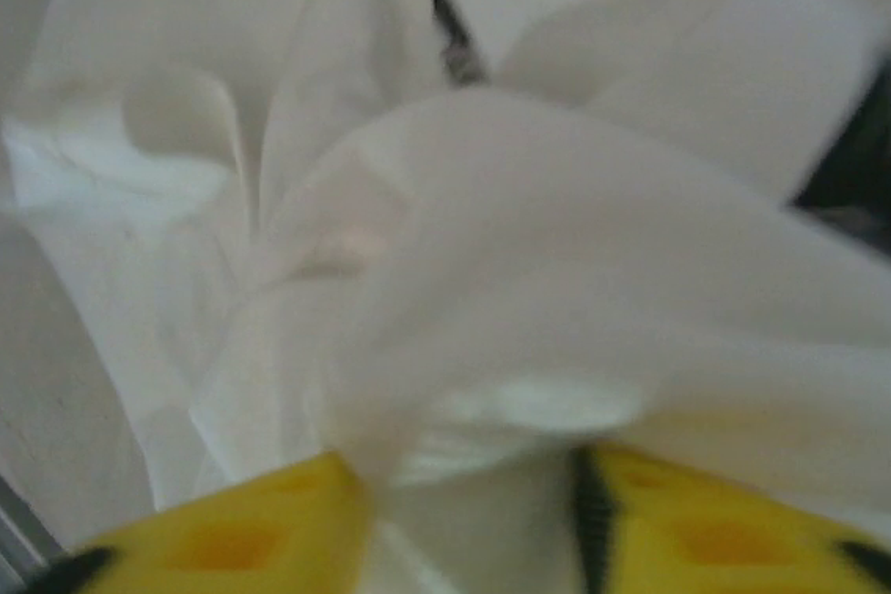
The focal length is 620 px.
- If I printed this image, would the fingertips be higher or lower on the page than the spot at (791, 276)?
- lower
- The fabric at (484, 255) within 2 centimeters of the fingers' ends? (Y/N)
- N
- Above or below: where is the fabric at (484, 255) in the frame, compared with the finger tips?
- above
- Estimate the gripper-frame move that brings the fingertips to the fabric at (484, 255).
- right by 0.2 centimeters, up by 3.0 centimeters and forward by 1.6 centimeters
